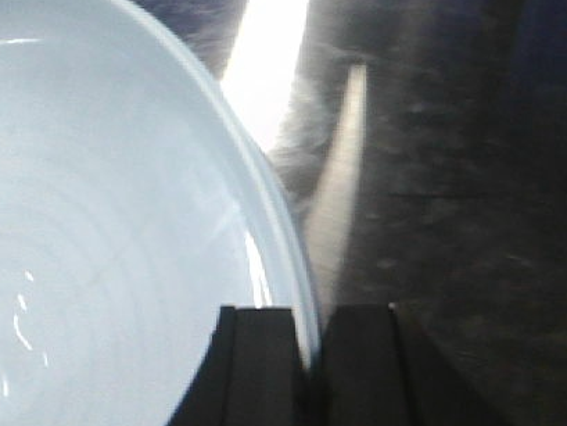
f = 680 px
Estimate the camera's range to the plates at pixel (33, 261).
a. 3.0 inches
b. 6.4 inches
b
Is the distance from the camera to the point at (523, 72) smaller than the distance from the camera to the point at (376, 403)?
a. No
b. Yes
a
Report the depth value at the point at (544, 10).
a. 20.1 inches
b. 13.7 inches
b
